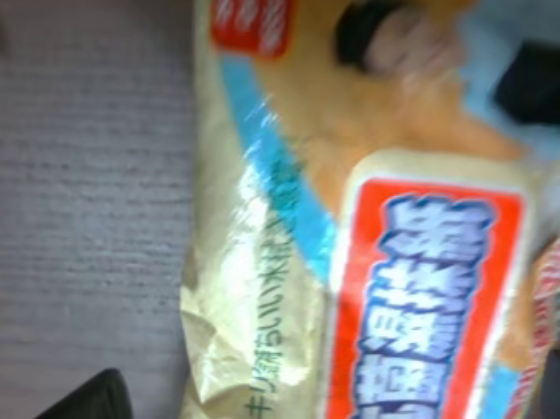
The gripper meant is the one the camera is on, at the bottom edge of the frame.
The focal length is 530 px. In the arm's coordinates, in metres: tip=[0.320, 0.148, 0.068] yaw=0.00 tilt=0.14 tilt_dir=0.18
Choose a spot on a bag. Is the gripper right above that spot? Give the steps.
Bag: at (432, 62)
Where the gripper would land: (304, 316)
Error right in the image ≈ 0.026 m
Error up in the image ≈ 0.056 m
Image right, in the arm's axes = (cos(yaw), sin(yaw)) = (cos(0.00), sin(0.00)) = (1.000, 0.000)
Image up, in the arm's axes = (-sin(yaw), cos(yaw)) = (0.000, 1.000)
Move = error right · image right + error up · image up = 0.026 · (1.000, 0.000) + 0.056 · (0.000, 1.000) = (0.026, 0.056) m
Target = tip + move = (0.320, 0.148) + (0.026, 0.056) = (0.346, 0.204) m
Distance to move = √(0.026² + 0.056²) = 0.062 m
Lined up (within 0.02 m)? 0.062 ≥ 0.02, so no
